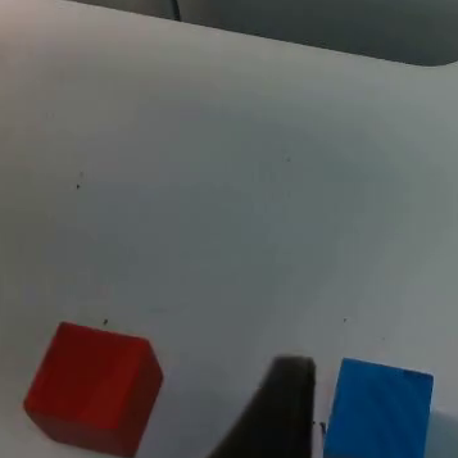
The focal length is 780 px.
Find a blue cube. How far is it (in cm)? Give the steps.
Pixel: (377, 418)
Endpoints: (329, 417), (426, 436)
Span in pixels = √((426 − 329)² + (436 − 417)²) = 99 px
Actual span ≈ 4.9 cm
Depth = focal length × actual span / span in pixels = 780 × 4.9 / 99 = 38.6 cm
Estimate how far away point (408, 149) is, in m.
0.56
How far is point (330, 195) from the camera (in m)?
0.54
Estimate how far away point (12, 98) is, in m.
0.58
